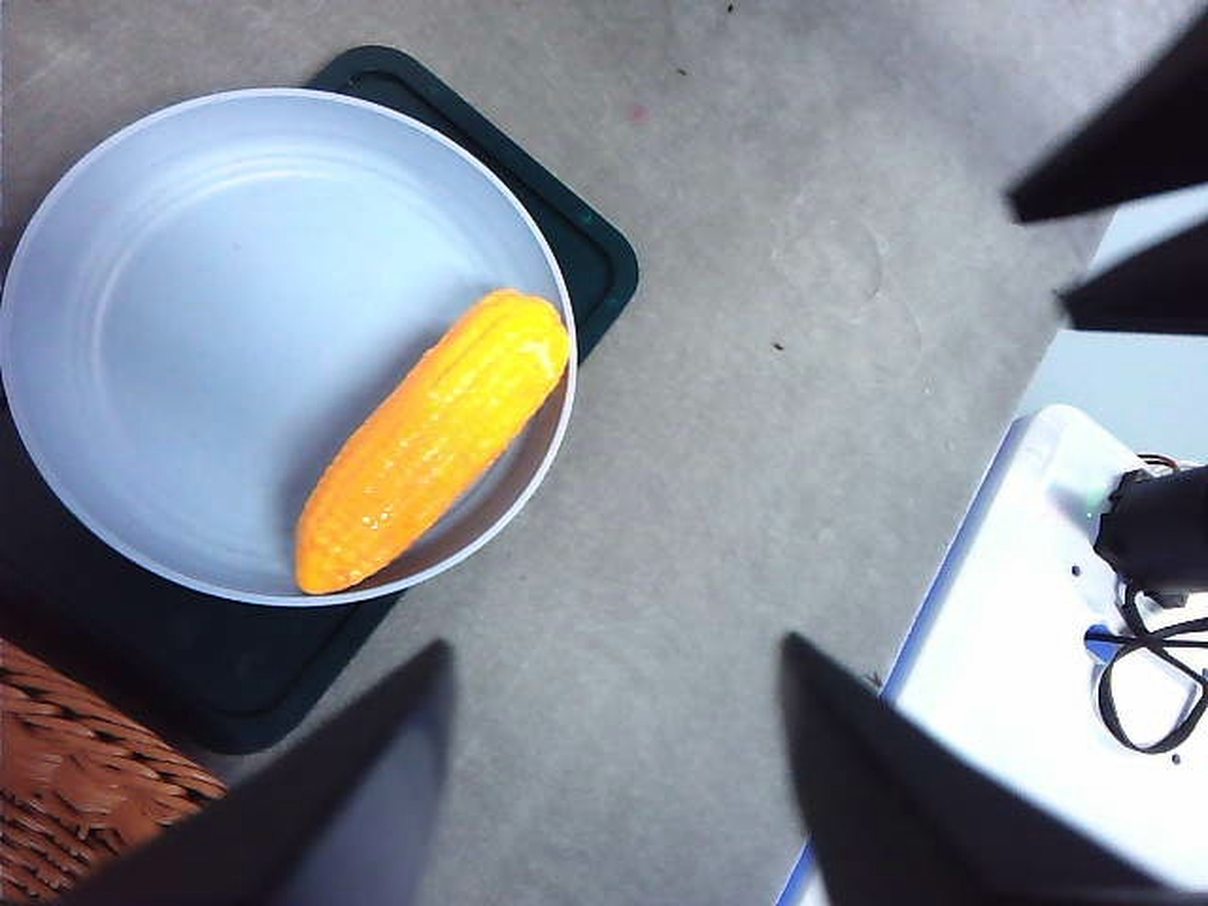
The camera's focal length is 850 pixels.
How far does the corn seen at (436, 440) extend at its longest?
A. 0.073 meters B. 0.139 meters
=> B.
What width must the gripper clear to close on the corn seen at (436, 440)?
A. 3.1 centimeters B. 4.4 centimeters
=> B.
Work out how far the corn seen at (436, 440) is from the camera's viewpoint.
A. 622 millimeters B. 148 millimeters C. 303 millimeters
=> C.
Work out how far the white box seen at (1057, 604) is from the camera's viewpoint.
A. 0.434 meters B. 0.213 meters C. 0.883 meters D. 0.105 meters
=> A.
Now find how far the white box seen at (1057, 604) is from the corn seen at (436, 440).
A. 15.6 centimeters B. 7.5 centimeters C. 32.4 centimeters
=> C.
